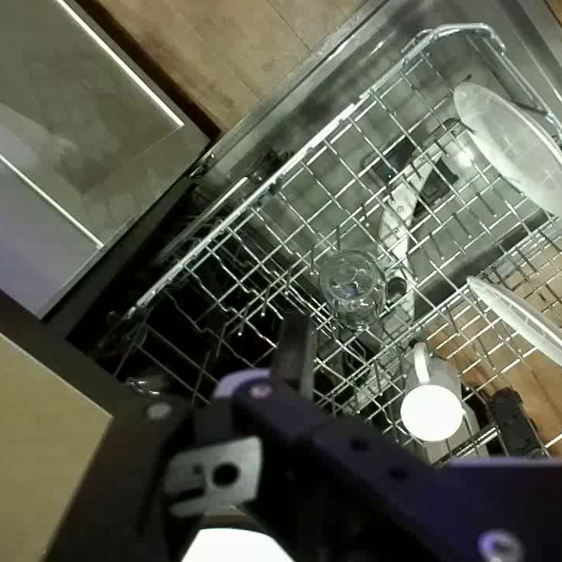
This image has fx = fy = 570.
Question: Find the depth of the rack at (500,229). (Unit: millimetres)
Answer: Approximately 806 mm

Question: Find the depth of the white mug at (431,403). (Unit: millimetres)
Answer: Approximately 770 mm

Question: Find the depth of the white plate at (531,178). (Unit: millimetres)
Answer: Approximately 685 mm

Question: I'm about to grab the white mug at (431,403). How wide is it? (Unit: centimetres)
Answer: Approximately 7.4 cm

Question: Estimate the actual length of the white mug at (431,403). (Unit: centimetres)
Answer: Approximately 12.0 cm

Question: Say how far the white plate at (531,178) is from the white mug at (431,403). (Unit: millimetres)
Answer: Approximately 319 mm

